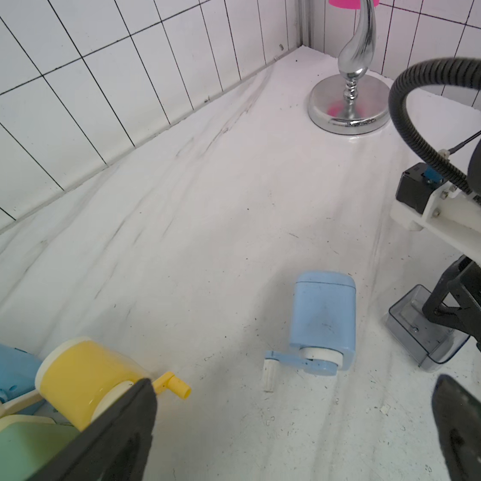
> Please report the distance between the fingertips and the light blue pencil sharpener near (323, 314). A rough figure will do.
Looks like 14 cm.
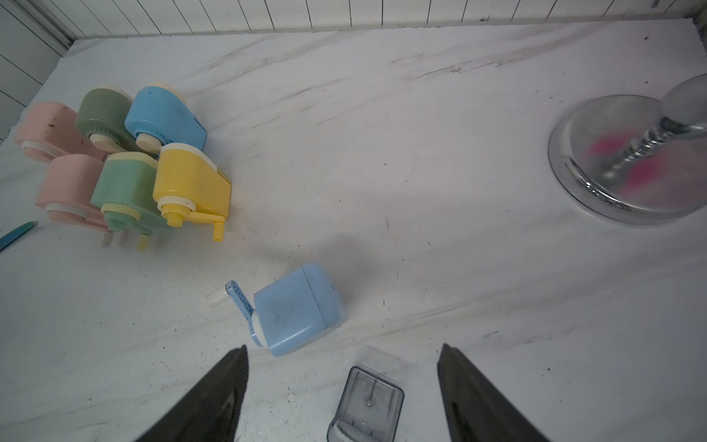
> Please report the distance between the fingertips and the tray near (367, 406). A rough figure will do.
Looks like 19 cm.
